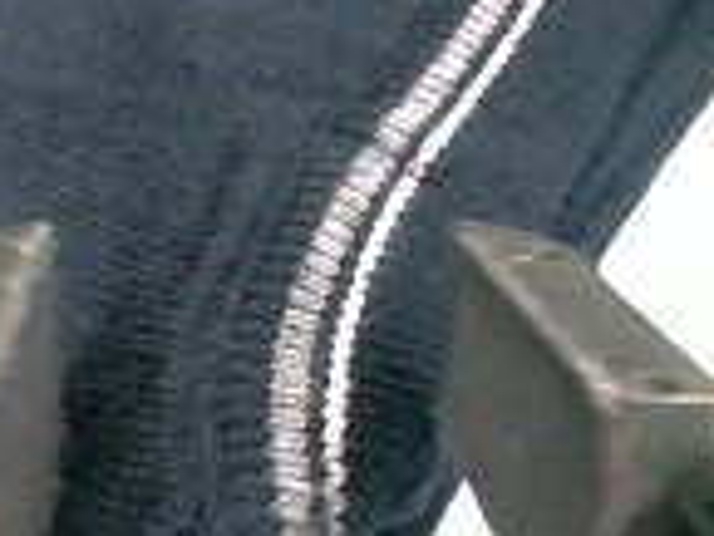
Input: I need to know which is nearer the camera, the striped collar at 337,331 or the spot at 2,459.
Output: The spot at 2,459 is closer.
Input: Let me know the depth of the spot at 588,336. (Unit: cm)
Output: Looks like 7.9 cm.
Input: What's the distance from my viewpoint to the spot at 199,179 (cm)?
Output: Approximately 12.1 cm.
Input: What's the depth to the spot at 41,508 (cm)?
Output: I'd say 8.4 cm.
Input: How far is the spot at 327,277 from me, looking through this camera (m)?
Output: It's roughly 0.110 m from the lens.
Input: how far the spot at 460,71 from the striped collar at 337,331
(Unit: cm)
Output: Estimated: 5.8 cm.
